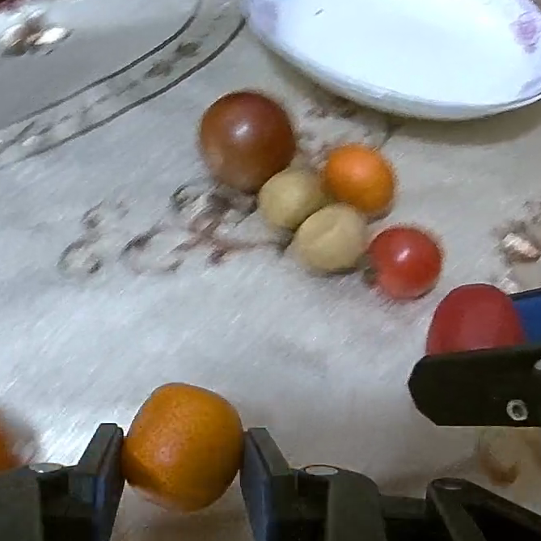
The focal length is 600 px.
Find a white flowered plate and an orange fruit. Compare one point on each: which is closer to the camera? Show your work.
White flowered plate: pixel (399, 28), depth ≈ 32.4 cm
Orange fruit: pixel (183, 437), depth ≈ 13.8 cm
Comparison: 13.8 < 32.4
Closer: orange fruit
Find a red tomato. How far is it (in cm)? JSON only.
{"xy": [475, 317], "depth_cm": 13.8}
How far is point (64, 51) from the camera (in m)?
0.327
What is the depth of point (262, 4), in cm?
30.4
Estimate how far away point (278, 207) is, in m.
0.233
